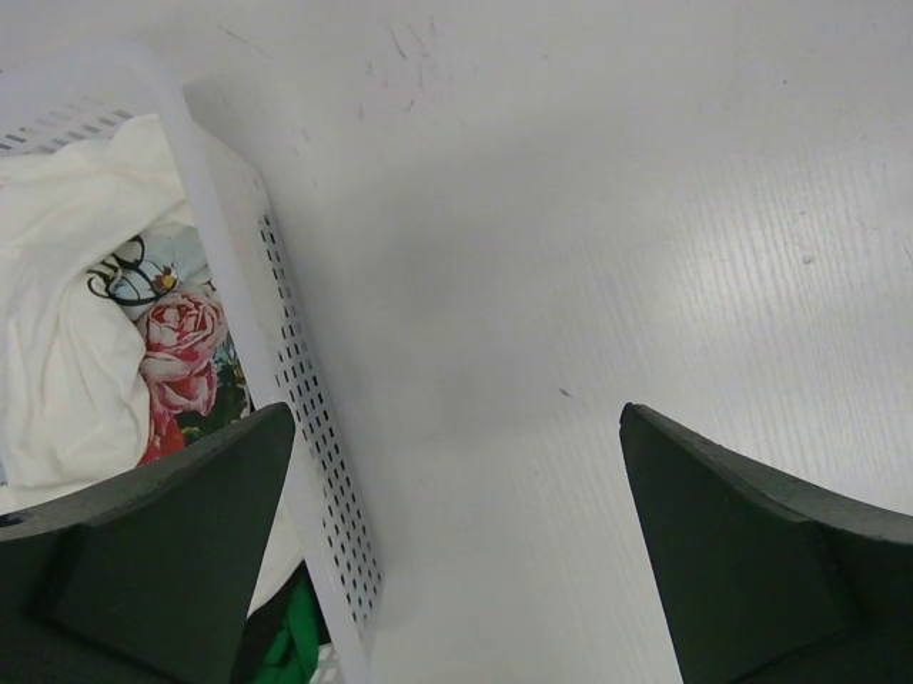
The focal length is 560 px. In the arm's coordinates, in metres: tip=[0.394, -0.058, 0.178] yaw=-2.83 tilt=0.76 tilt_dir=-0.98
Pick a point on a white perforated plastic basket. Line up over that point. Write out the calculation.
White perforated plastic basket: pixel (77, 96)
Going straight down, the gripper lands at: (535, 335)
Gap right in the image ≈ -0.188 m
Gap up in the image ≈ 0.113 m
Image right, in the arm's axes = (cos(yaw), sin(yaw)) = (cos(-2.83), sin(-2.83)) = (-0.952, -0.307)
Image up, in the arm's axes = (-sin(yaw), cos(yaw)) = (0.307, -0.952)
Move = gap right * image right + gap up * image up = -0.188 * (-0.952, -0.307) + 0.113 * (0.307, -0.952) = (0.214, -0.050) m
New position = tip + move = (0.394, -0.058) + (0.214, -0.050) = (0.608, -0.108) m
Distance to move = sqrt(0.214^2 + (-0.050)^2) = 0.220 m
Lined up before moving (within 0.02 m)? 0.220 >= 0.02, so no
